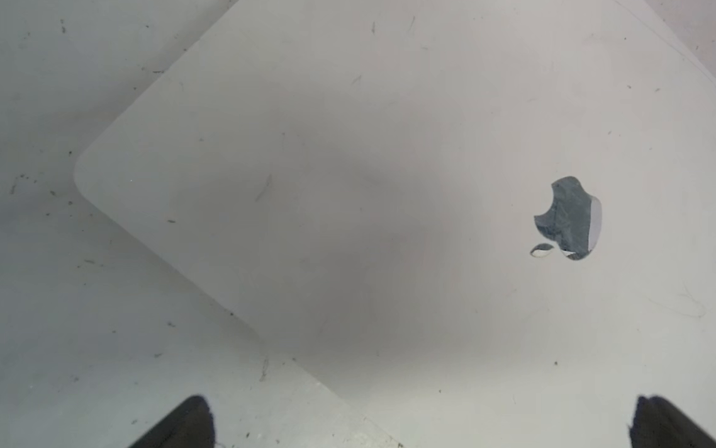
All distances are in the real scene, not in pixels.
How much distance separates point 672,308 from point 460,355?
0.102 metres

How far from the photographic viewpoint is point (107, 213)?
0.151 metres

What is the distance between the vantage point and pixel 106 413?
162 millimetres

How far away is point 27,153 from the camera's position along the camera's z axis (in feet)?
0.527

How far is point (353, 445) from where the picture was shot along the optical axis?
6.72 inches

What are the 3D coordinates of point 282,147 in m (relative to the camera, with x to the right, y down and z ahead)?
(-0.026, -0.027, 0.159)

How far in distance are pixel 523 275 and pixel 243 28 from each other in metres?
0.138

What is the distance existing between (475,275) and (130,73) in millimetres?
144

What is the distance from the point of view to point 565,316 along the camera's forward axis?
16.8 cm

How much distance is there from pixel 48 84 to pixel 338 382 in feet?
0.451

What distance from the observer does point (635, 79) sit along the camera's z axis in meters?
0.174

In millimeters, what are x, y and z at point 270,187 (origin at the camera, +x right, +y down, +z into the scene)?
(-29, -13, 158)

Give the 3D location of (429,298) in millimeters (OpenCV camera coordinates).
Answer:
(28, 26, 162)

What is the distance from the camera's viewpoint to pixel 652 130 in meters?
0.174

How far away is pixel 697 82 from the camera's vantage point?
6.99 inches

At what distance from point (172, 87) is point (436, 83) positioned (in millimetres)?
95

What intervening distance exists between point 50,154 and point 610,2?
232 millimetres

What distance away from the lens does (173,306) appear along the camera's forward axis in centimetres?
16.5
